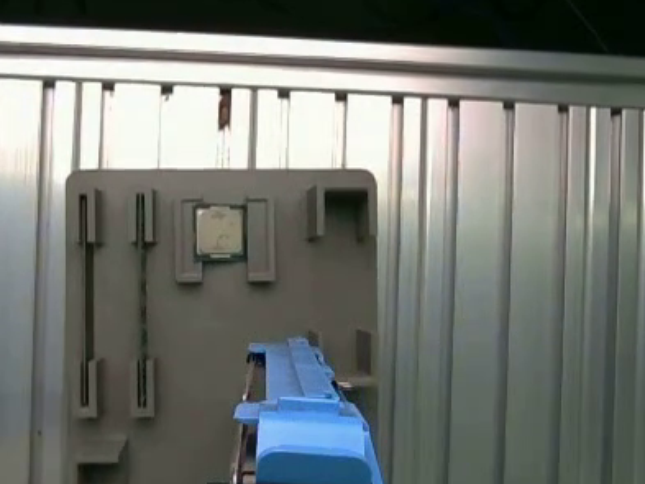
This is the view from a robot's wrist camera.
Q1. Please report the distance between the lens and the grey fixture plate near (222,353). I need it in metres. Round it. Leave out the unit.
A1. 0.43

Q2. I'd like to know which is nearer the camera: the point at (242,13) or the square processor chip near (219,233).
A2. square processor chip near (219,233)

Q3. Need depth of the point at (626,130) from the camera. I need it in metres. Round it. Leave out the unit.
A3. 0.49

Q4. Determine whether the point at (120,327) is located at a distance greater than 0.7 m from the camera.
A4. nope

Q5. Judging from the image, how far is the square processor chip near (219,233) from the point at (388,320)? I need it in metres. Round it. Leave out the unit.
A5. 0.13

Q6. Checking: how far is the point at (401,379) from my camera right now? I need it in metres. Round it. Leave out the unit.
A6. 0.46

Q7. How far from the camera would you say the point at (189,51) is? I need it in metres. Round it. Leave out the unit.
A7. 0.44

